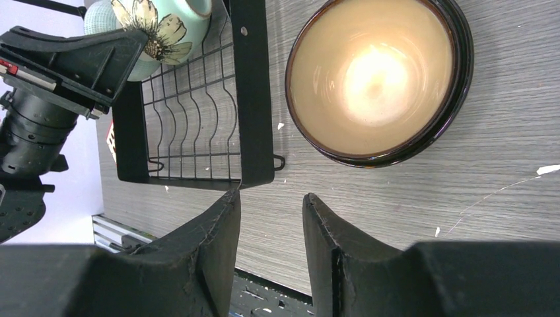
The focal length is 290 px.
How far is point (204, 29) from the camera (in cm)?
33.5
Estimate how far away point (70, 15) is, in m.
0.700
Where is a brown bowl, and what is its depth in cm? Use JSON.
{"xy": [339, 125], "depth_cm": 21.4}
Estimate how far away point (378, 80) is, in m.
0.224
